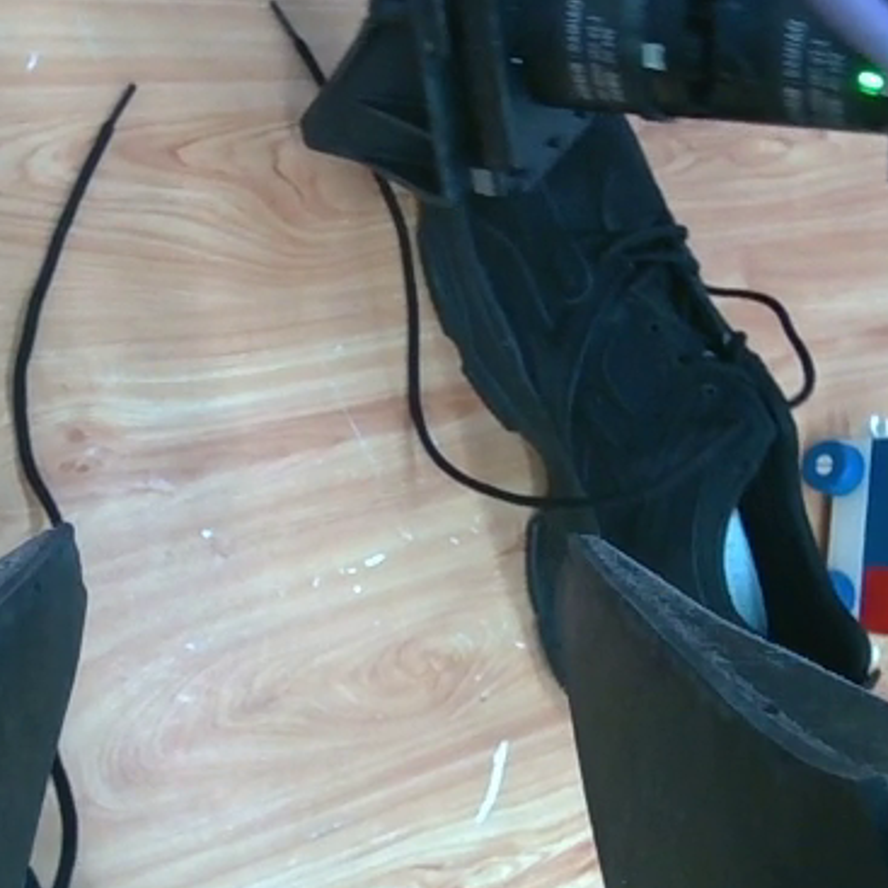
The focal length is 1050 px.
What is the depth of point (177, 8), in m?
0.39
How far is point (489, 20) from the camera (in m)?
0.29
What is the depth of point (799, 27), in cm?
25.0
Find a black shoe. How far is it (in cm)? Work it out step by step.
Pixel: (613, 371)
Edge pixels: (544, 465), (778, 385)
Size in pixels = √((778 − 544)² + (465 − 385)²) = 247 px
Real size ≈ 9.5 cm
Distance from the camera = focal length × real size ÷ size in pixels = 1050 × 9.5 ÷ 247 = 40.4 cm
